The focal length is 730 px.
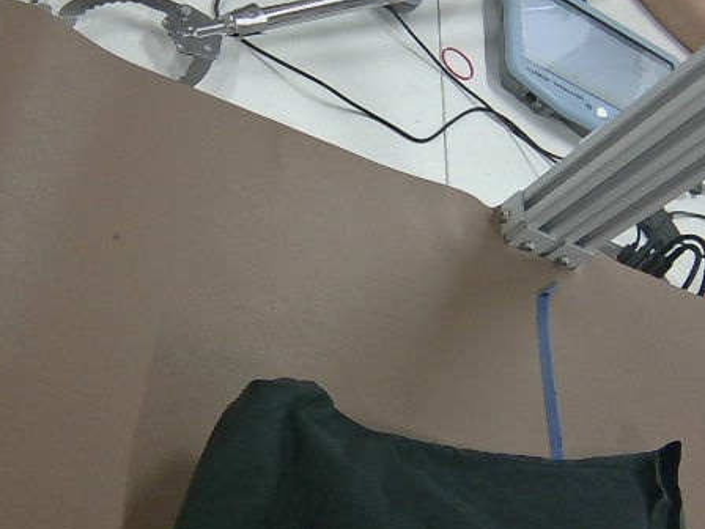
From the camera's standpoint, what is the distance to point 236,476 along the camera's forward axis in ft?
1.067

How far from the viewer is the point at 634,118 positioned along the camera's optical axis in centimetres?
42.5

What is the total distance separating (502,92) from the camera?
80.0cm

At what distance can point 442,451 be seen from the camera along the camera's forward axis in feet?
1.292

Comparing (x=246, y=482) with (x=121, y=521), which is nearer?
(x=121, y=521)

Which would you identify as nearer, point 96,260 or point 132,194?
point 96,260

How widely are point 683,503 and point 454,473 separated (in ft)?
0.611

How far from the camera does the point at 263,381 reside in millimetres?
361

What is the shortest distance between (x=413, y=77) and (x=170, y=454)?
50.9 centimetres

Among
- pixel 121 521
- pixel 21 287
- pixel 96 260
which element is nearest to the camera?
pixel 121 521

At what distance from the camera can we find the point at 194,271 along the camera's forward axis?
371mm

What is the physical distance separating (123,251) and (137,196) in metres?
0.034

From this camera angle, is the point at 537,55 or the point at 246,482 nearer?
the point at 246,482

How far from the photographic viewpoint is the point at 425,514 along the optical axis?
37.2 centimetres

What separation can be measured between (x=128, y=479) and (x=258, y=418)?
6.5 centimetres

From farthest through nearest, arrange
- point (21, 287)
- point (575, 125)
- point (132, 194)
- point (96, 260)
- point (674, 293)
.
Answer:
point (575, 125)
point (674, 293)
point (132, 194)
point (96, 260)
point (21, 287)

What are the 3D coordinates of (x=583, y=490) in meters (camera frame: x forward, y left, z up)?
(0.434, -0.136, -0.133)

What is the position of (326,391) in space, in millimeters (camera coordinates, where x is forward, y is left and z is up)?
(380, 14, -66)

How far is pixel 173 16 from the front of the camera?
1.859ft

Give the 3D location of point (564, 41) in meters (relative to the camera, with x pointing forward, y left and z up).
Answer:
(0.874, -0.251, 0.265)

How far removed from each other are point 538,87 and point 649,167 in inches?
15.05

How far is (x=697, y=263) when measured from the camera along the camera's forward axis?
0.663 m

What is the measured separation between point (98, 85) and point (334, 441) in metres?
0.227
